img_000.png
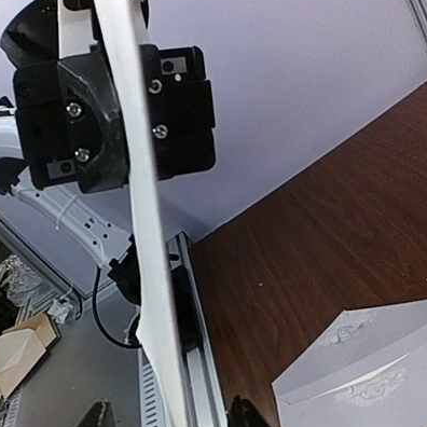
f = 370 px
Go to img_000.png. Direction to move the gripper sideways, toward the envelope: right.
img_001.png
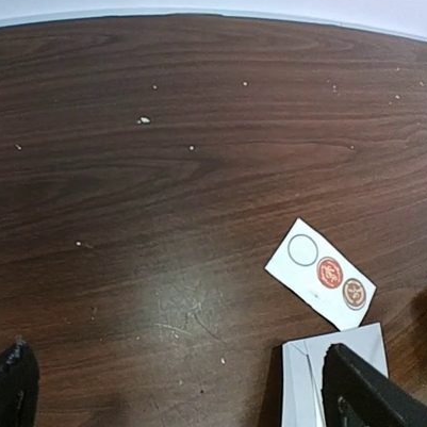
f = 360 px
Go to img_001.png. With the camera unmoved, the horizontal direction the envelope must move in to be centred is left.
